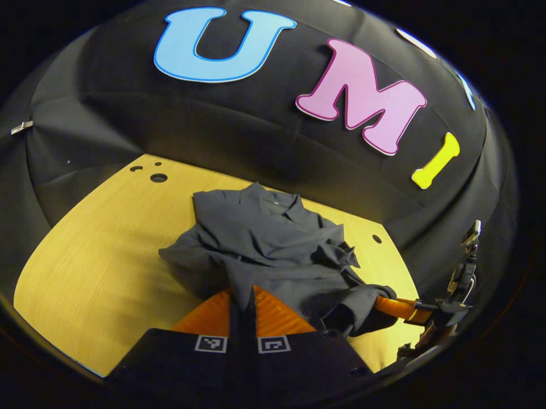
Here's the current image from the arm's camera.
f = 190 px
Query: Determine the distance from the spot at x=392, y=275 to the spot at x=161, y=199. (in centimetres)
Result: 76
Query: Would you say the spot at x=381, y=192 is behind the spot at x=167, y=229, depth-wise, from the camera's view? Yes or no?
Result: Yes
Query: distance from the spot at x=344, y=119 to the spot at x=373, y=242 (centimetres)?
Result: 49
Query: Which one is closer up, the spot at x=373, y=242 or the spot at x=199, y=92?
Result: spot at x=199, y=92
